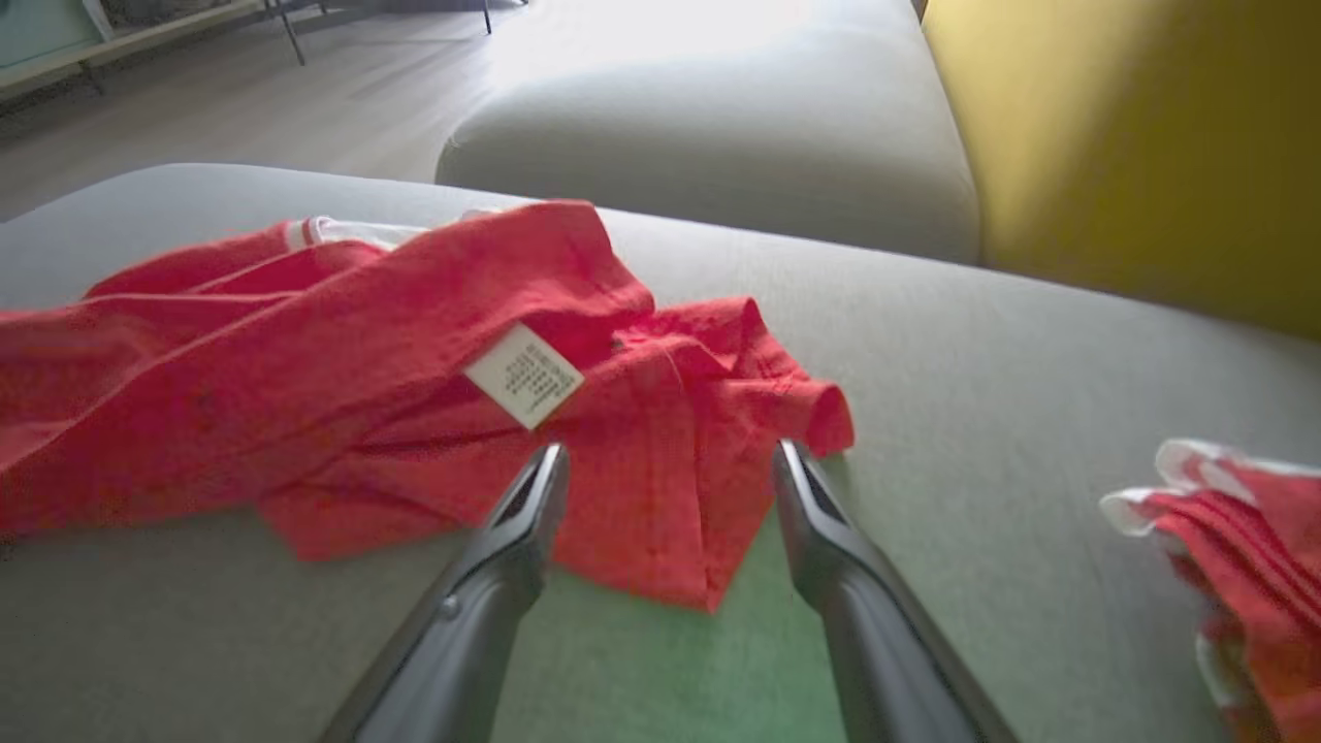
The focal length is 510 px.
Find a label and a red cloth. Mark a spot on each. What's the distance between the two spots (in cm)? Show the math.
Label: at (524, 375), depth ≈ 15.9 cm
Red cloth: at (245, 378), depth ≈ 15.3 cm
Offset in the image plane ≈ 8.5 cm
Depth offset = 15.9 - 15.3 = 0.6 cm
Total distance = sqrt(offset in the image plane^2 + depth offset^2) = sqrt(8.5^2 + 0.6^2) = 8.5 cm
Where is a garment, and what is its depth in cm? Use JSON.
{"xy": [1231, 514], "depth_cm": 14.2}
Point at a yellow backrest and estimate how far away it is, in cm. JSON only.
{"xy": [1135, 104], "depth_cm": 35.3}
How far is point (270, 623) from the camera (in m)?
0.159
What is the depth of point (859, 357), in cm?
23.7
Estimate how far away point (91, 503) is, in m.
0.165
